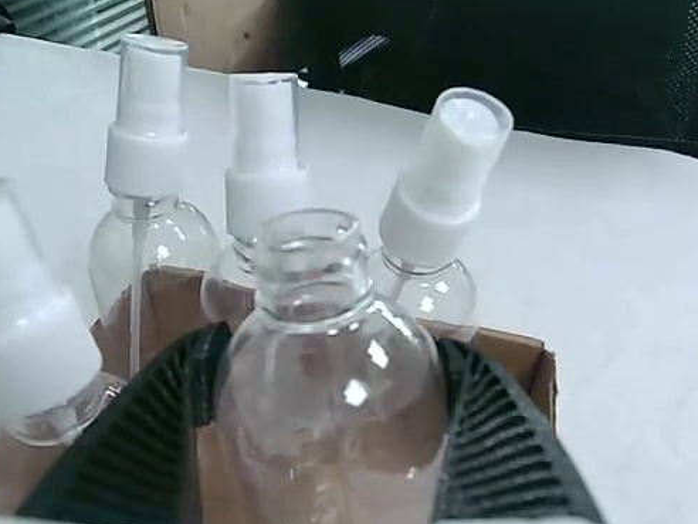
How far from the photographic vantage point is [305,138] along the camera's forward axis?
44.4 cm

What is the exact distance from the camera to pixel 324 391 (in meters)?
0.121

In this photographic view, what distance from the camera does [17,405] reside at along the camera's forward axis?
130 millimetres

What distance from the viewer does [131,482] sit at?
0.291 feet

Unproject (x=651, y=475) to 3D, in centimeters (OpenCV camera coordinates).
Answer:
(11.7, 8.2, 25.0)

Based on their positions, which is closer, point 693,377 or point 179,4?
point 693,377

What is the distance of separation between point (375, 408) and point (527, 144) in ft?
1.208

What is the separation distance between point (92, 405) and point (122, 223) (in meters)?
0.075

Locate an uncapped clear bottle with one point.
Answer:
(321,406)

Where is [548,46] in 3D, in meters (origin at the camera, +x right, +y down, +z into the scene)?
(0.169, -0.183, 0.547)

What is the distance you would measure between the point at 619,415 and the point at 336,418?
19.3 cm

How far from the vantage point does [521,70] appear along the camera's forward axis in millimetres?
570

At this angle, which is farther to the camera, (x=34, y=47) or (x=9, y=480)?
(x=34, y=47)

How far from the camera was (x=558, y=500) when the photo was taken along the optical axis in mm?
87

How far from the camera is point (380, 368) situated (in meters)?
0.121

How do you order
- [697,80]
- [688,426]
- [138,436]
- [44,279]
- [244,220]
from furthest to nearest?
1. [697,80]
2. [688,426]
3. [244,220]
4. [44,279]
5. [138,436]

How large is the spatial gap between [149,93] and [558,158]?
32.8 centimetres

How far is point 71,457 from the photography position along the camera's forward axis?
9.0 centimetres
